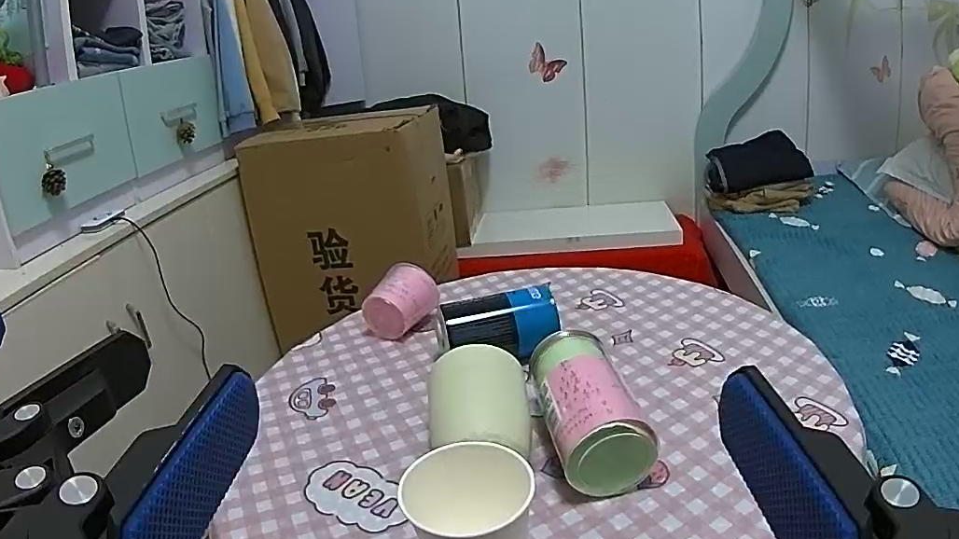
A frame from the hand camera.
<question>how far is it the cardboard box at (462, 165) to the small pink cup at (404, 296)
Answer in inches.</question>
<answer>I get 43in.</answer>
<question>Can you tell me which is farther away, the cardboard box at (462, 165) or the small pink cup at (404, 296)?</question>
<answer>Probably the cardboard box.</answer>
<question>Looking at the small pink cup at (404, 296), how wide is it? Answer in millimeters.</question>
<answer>61mm</answer>
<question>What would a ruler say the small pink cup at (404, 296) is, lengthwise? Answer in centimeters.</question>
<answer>About 9cm.</answer>
